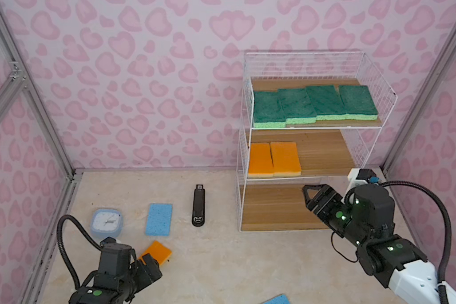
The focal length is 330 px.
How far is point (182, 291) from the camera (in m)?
0.938
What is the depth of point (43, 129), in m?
1.084
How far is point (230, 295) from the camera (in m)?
0.924
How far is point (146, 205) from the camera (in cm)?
112.5
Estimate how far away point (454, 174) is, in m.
0.956
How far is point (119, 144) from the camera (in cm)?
118.0
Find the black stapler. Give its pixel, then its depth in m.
(199, 206), 1.082 m
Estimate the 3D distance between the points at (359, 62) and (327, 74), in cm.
9.1
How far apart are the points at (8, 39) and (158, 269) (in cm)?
71.4
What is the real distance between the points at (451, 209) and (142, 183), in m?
0.973
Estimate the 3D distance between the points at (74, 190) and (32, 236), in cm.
22.2
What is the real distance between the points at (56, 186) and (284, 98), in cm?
86.2
